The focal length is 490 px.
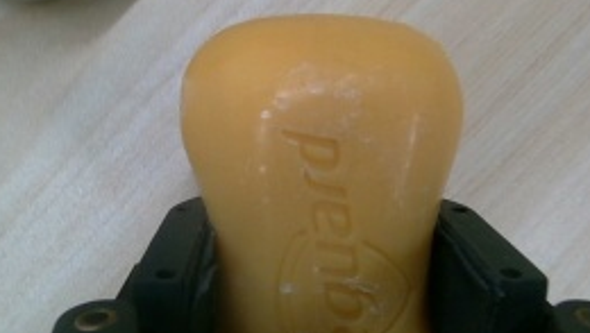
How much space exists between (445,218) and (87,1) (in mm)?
105

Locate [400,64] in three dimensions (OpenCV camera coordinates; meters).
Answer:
(0.017, -0.016, 0.081)

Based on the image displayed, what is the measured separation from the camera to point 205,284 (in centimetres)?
7.7

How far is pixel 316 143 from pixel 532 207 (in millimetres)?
98

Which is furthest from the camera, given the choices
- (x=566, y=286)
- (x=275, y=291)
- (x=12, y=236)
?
(x=566, y=286)

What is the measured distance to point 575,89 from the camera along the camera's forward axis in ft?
0.503

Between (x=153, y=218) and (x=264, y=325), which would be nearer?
(x=264, y=325)

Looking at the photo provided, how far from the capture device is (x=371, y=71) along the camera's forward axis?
0.080 m

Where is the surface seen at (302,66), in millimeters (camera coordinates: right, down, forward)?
(1, -16, 79)

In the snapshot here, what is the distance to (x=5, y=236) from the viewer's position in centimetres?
12.1

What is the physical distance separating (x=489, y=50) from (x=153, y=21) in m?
0.096

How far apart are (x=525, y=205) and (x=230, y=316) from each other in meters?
0.103

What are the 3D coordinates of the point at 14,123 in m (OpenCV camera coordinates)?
(-0.072, -0.011, 0.124)

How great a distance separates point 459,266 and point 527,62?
95mm

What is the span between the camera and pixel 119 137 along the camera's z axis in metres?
0.129

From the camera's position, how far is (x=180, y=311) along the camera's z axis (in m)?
0.069

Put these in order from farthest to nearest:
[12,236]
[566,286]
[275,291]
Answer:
[566,286], [12,236], [275,291]

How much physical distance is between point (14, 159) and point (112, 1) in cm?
4.9

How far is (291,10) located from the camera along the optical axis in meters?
0.139

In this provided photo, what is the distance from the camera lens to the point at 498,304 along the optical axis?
0.070m

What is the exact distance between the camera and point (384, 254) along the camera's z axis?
3.15 inches

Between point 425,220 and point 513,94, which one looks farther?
point 513,94

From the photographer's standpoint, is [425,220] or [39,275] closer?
[425,220]
